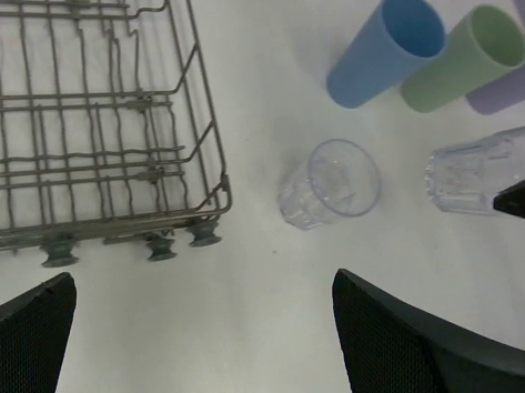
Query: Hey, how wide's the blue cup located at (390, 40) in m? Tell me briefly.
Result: Looks like 0.072 m.
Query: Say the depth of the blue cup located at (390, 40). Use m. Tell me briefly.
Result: Depth: 0.447 m.
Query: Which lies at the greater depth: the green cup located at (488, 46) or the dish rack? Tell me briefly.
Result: The green cup.
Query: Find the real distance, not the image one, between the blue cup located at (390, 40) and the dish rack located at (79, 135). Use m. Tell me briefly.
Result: Roughly 0.338 m in a straight line.
